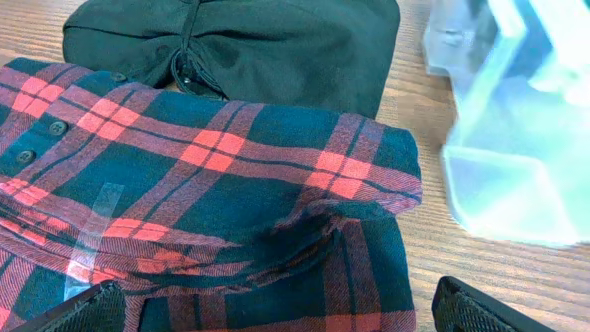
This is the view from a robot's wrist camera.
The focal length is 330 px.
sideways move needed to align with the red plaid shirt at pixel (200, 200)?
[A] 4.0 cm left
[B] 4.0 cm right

A

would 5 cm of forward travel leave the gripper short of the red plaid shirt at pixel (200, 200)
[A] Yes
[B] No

A

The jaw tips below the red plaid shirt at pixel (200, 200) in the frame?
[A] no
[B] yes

B

